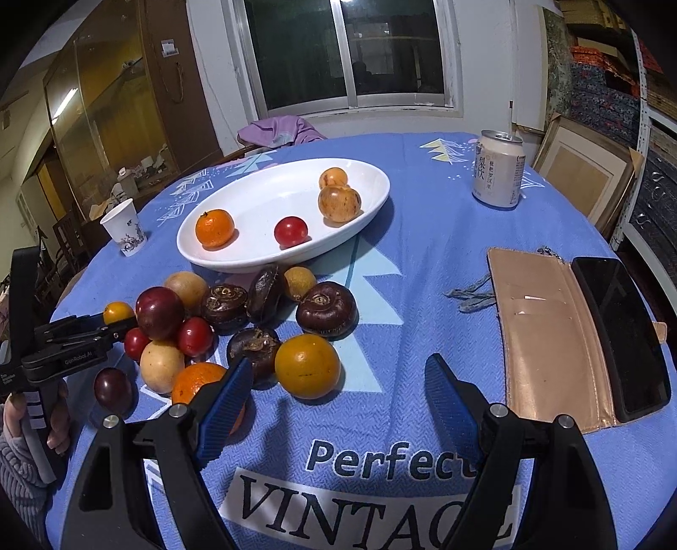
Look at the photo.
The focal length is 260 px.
[request] I'm trying to figure out how much farther back the spot at pixel [138, 243] is than the spot at pixel [409, 495]. Any idea?
a: 86 cm
b: 46 cm
c: 25 cm
d: 158 cm
[reply] c: 25 cm
[request] Estimate how far from the lens the spot at pixel [332, 372] is.
a: 14 cm
b: 5 cm
c: 8 cm
[reply] a: 14 cm
[request] Pick the nearer of the spot at pixel [309, 459] and the spot at pixel [384, 394].
a: the spot at pixel [384, 394]
b: the spot at pixel [309, 459]
[reply] b: the spot at pixel [309, 459]
[request] depth of the spot at pixel [262, 131]
a: 101 cm
b: 70 cm
[reply] a: 101 cm
